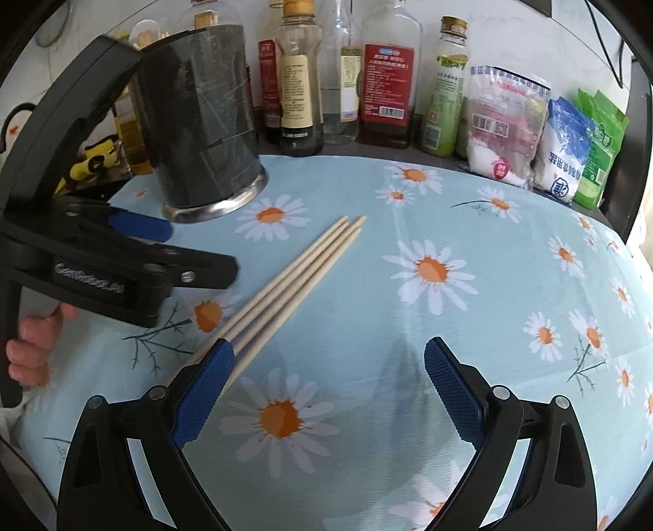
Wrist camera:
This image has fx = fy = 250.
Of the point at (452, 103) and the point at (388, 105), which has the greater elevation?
point at (452, 103)
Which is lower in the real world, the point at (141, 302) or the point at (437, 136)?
point at (437, 136)
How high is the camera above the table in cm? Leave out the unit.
12.4
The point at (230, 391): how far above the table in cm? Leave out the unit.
0.0
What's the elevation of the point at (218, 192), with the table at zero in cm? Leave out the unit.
1.9
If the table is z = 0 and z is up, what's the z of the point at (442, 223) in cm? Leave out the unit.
0.0
